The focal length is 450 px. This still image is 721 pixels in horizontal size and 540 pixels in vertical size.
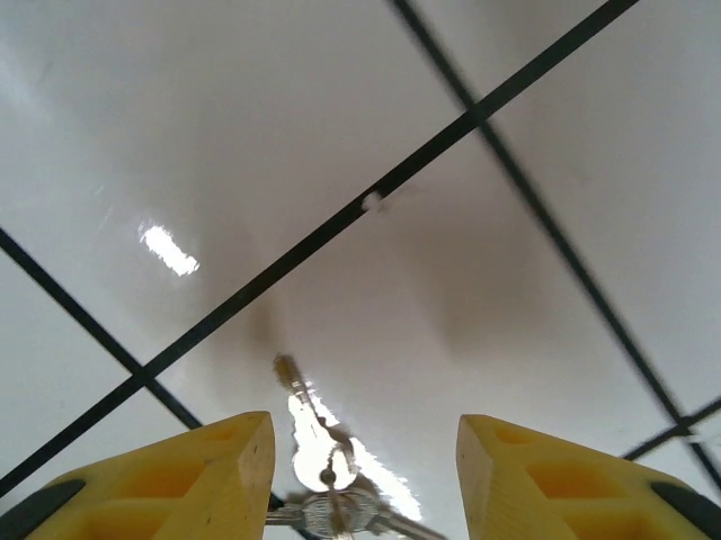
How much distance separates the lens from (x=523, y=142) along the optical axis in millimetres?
97

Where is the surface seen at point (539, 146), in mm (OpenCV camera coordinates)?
(40, -28, 97)

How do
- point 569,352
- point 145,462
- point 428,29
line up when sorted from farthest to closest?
point 569,352, point 428,29, point 145,462

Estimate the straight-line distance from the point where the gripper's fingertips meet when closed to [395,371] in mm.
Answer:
22

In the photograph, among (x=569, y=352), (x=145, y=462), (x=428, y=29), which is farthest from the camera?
(x=569, y=352)

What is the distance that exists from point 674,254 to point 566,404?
0.148 feet

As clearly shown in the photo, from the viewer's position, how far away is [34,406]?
0.112 metres

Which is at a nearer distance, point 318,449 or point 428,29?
point 428,29

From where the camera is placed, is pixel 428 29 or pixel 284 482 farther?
pixel 284 482

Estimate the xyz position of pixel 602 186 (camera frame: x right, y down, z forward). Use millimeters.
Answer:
(55, -20, 100)

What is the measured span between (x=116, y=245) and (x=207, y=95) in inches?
1.57

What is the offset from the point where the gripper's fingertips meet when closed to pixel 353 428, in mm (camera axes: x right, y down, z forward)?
(-3, 6, 22)

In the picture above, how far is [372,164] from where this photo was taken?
3.85 inches

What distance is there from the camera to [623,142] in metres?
0.097

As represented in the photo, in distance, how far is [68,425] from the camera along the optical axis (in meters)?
0.114

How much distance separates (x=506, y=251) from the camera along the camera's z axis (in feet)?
0.340

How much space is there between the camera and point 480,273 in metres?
0.105

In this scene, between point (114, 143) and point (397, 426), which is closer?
point (114, 143)

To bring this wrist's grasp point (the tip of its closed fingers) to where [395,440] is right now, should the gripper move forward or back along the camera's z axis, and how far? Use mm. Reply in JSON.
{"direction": "forward", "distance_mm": 23}

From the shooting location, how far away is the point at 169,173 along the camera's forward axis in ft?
0.318

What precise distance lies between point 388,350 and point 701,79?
91mm

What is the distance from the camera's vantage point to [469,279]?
4.14 inches

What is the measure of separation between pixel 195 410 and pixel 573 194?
10.5 cm

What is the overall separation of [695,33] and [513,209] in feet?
0.166

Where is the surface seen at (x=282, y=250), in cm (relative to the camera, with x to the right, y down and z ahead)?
(-1.7, -0.5, 10.2)

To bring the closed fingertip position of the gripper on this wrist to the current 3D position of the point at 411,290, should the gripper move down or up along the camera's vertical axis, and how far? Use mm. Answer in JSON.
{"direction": "up", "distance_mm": 30}
